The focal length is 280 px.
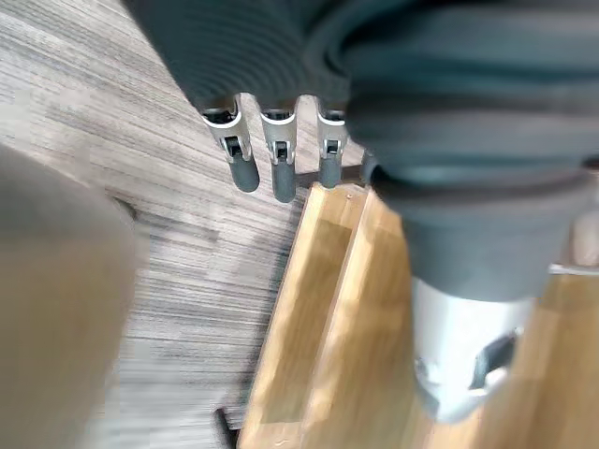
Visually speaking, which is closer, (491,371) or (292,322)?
(491,371)

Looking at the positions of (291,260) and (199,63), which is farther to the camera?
(291,260)

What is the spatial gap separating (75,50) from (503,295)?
0.60 m

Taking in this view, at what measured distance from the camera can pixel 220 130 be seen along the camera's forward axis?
0.393 ft

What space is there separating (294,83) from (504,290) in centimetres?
7.3

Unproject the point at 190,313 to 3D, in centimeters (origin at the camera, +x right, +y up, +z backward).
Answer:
(-22.8, -15.7, -54.6)

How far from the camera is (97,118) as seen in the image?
443 millimetres

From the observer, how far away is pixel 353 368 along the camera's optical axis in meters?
0.39

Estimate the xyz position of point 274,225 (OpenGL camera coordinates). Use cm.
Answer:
(-7.2, 1.5, -60.5)

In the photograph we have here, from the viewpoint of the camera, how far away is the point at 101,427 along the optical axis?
499 mm

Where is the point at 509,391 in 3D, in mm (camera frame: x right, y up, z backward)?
(201, -158, -280)

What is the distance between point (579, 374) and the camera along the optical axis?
0.33m

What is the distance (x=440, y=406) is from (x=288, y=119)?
0.12m

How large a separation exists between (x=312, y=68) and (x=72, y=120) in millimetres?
528

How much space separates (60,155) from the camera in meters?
0.43

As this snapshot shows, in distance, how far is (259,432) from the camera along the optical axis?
519 millimetres

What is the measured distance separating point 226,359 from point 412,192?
627 millimetres

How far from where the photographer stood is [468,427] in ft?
0.83

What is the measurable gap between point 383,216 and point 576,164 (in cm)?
33.1

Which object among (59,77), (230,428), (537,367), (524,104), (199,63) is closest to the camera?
(524,104)

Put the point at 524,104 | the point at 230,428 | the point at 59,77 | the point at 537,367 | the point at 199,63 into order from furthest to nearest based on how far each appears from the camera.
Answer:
the point at 230,428 > the point at 59,77 > the point at 537,367 > the point at 199,63 > the point at 524,104

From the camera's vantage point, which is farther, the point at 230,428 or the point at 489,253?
the point at 230,428

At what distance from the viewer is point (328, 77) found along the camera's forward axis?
0.07 m
